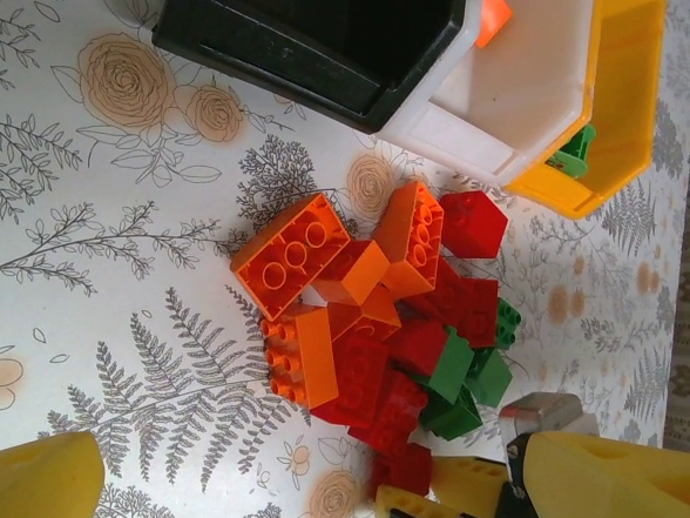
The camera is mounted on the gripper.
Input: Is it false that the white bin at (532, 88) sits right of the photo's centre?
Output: no
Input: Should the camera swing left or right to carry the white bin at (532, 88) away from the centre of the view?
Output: left
